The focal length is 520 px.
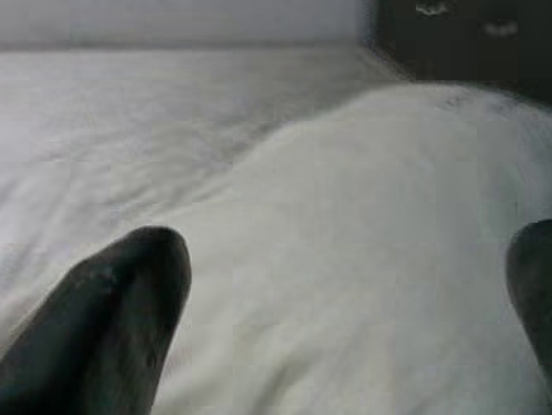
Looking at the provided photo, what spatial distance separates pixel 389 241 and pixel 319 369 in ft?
0.324

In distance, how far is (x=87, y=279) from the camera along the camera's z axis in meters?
0.076

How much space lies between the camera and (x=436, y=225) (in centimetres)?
32.4

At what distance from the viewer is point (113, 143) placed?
820mm

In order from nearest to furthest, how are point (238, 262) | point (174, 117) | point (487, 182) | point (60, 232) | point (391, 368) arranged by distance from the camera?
point (391, 368) < point (238, 262) < point (487, 182) < point (60, 232) < point (174, 117)

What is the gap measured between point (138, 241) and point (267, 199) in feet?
0.822

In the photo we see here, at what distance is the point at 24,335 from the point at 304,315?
0.203 m

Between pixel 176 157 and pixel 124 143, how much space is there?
0.331 feet

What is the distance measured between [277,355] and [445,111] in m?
0.309

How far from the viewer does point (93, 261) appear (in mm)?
82

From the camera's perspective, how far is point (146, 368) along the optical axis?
0.085 meters

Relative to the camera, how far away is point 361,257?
292 mm

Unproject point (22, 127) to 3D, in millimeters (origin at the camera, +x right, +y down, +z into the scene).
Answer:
(-404, -127, 870)

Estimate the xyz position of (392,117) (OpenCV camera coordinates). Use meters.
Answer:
(0.100, -0.077, 0.443)

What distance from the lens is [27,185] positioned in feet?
2.300

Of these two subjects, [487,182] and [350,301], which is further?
[487,182]

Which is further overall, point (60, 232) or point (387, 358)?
point (60, 232)

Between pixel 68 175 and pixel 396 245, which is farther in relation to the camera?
pixel 68 175

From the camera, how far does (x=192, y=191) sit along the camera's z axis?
68.0cm

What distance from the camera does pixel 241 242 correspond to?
30.9 cm

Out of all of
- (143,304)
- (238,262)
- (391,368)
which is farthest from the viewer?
(238,262)

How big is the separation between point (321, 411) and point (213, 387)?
55 millimetres

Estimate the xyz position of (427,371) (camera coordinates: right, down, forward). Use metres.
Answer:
(0.071, 0.076, 0.236)
